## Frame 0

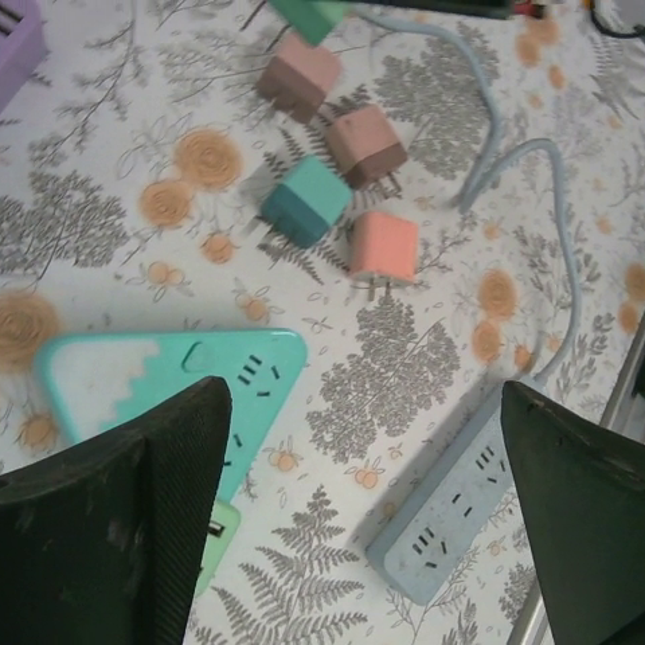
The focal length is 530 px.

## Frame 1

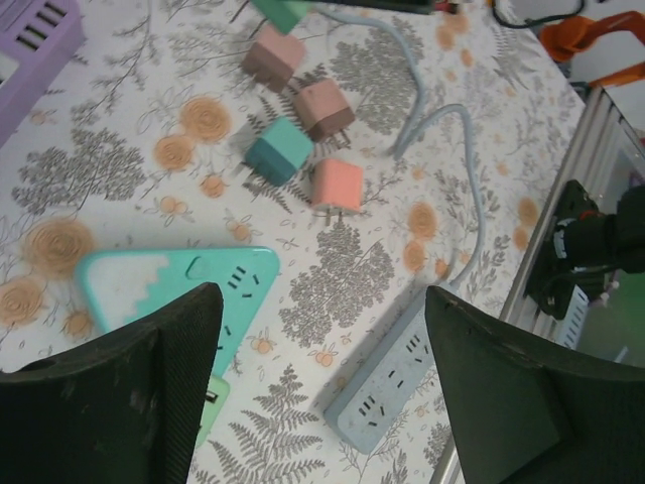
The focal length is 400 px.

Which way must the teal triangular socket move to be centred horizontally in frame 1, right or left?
right
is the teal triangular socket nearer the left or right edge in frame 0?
left
